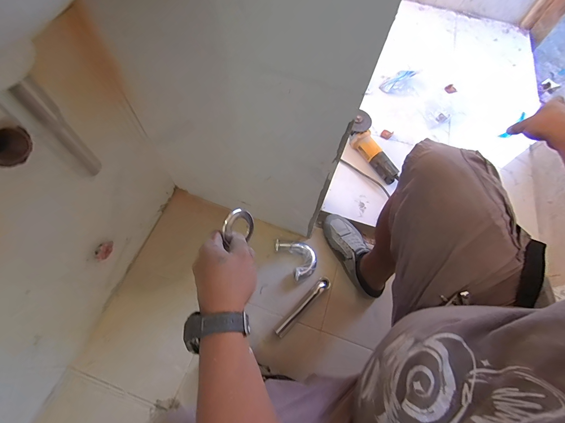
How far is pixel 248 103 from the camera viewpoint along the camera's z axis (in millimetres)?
467

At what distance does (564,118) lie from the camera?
1.547ft

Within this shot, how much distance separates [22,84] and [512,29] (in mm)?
2011

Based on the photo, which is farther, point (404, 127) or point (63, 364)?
point (404, 127)

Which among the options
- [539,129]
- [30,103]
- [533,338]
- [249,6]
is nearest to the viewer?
[533,338]

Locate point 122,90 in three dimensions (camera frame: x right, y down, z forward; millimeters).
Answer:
(-342, -258, 581)

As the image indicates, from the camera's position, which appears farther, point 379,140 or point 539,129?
point 379,140

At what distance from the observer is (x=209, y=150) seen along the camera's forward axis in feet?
2.134

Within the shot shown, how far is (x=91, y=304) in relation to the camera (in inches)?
27.49

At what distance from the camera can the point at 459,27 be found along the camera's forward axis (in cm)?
139.8

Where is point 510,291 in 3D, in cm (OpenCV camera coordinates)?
(32.8, 11.5, 39.2)

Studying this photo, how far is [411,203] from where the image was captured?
44.8 cm

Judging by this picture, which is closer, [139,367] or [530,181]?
[139,367]

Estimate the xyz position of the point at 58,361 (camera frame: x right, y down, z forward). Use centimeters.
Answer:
(-54.4, 36.5, 66.2)

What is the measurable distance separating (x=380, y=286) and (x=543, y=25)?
1744 millimetres

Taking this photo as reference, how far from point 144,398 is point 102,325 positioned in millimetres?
218

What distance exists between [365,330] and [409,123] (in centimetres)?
81.0

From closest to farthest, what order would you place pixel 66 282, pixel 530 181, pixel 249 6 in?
1. pixel 249 6
2. pixel 66 282
3. pixel 530 181

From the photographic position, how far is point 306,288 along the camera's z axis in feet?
2.659

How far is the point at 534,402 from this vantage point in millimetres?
201

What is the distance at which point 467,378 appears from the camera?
0.831 feet

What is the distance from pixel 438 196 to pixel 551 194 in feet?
2.624

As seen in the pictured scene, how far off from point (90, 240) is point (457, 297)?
77.4cm
